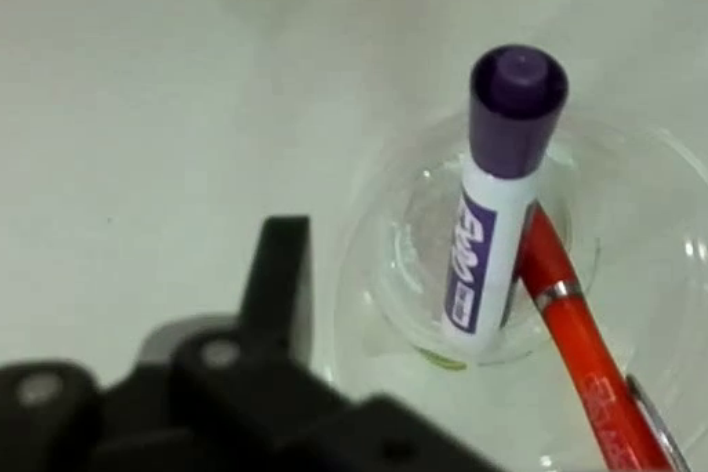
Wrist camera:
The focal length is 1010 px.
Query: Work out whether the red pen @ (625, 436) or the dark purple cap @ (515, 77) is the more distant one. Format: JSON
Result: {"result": "red pen"}
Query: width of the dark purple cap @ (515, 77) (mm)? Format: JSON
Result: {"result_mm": 16}
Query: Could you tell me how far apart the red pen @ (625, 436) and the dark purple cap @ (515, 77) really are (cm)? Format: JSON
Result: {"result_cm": 9.3}
